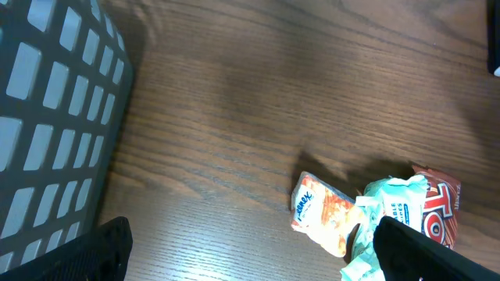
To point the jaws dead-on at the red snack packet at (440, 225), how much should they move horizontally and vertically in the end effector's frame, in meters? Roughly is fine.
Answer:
right 0.18m; down 0.10m
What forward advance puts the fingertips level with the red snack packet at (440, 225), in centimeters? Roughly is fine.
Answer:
approximately 11cm
